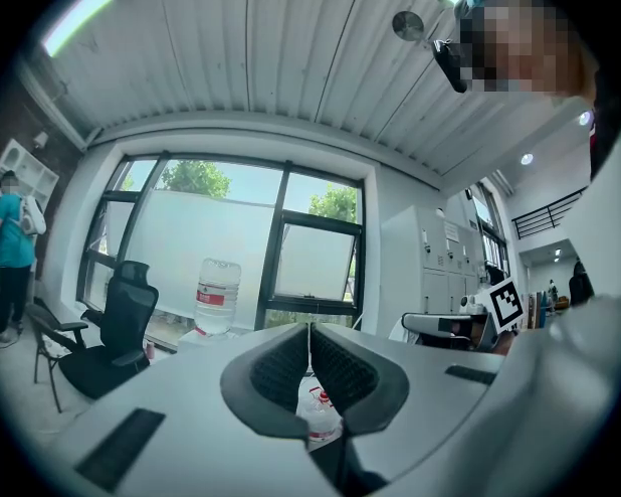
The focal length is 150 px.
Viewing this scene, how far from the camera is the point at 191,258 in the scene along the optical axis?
1391 millimetres

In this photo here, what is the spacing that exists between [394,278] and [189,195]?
2364mm

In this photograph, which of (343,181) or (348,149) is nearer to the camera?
(348,149)

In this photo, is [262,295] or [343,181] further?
[343,181]

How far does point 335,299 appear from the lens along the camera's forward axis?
1.690m

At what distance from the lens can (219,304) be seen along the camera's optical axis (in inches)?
29.34

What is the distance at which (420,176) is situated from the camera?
5.811 ft

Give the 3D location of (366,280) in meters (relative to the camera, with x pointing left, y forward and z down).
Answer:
(-0.591, 1.537, 0.335)

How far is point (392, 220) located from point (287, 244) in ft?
3.563

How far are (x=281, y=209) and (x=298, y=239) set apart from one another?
1.250 ft

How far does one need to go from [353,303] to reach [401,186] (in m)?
1.597

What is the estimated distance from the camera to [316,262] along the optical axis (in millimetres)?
1701

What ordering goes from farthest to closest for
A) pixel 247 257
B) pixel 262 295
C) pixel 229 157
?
1. pixel 229 157
2. pixel 247 257
3. pixel 262 295

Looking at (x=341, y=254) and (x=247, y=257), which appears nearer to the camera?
(x=247, y=257)

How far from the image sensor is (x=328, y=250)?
175.1cm

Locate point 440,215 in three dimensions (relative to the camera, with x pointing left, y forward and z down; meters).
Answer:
(-1.153, 1.094, -0.293)

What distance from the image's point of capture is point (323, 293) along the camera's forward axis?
1.670m

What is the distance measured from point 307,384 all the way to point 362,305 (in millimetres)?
920

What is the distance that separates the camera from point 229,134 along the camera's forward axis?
138.2cm

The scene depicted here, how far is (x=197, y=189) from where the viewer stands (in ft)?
5.116

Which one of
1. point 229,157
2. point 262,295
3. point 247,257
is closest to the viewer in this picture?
point 262,295

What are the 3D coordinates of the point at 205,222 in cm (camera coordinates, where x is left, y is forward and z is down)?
(117.5, 149.5, -29.0)

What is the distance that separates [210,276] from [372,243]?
1.471 meters
